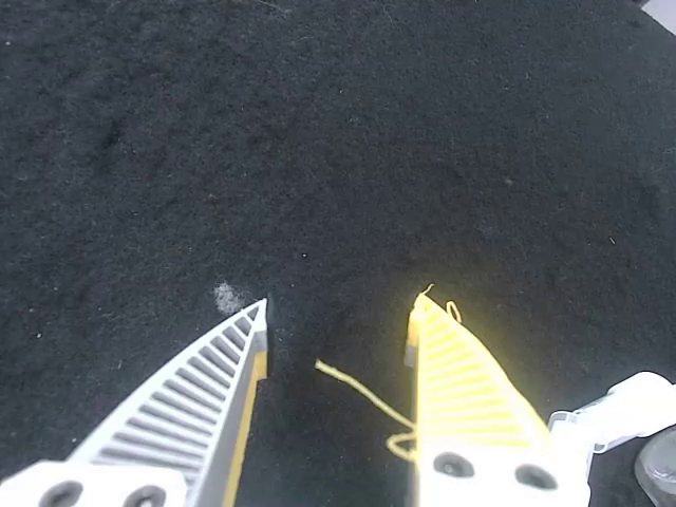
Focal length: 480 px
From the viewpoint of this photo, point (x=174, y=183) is eighteen centimetres away.
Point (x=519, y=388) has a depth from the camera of twenty centimetres.
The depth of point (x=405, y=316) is nineteen centimetres.
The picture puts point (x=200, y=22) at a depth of twenty centimetres.
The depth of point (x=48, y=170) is seventeen centimetres.
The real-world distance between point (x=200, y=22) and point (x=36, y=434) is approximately seventeen centimetres.
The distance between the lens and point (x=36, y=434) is fourteen centimetres.
